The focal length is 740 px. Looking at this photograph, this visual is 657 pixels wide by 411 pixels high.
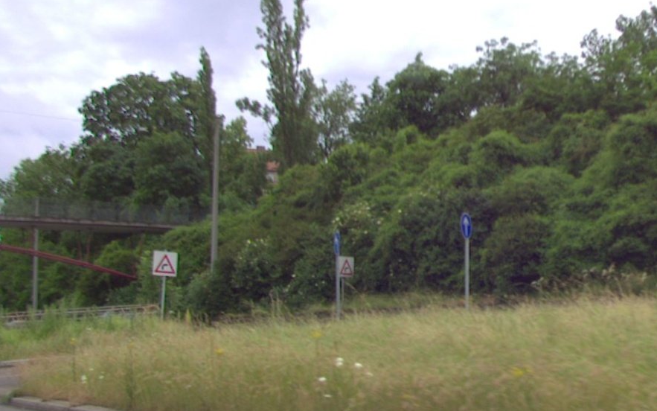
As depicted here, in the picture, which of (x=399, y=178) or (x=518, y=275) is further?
(x=399, y=178)

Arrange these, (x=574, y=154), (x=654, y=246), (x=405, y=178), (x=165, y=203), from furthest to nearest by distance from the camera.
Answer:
1. (x=165, y=203)
2. (x=405, y=178)
3. (x=574, y=154)
4. (x=654, y=246)

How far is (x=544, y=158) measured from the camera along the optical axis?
115ft

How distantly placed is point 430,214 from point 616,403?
92.8ft

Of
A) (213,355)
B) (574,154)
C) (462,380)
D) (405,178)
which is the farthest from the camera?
(405,178)

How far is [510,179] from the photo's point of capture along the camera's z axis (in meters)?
33.2

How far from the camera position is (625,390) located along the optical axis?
5.68 metres

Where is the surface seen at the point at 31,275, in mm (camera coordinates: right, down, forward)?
(-27619, 6694, 76471)

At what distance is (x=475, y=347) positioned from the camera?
26.9 feet

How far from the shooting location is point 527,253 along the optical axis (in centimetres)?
2692

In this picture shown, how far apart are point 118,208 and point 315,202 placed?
29.9 metres

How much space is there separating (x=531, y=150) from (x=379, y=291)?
34.7 ft

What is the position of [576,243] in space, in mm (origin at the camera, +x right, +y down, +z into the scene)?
(8885, 1241, 25724)

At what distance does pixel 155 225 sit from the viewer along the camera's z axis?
66055 mm

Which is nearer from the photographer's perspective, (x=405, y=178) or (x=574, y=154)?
(x=574, y=154)

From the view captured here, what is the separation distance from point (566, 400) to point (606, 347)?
1.94 meters

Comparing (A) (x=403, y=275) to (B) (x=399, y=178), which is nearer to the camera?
(A) (x=403, y=275)

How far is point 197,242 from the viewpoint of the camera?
48.8 metres

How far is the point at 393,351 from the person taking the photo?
823cm

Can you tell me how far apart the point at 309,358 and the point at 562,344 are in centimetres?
303

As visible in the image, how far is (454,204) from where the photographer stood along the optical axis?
102 ft

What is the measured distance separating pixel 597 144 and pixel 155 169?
4222cm

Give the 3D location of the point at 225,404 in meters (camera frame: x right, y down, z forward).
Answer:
(-1.24, 2.37, 9.24)
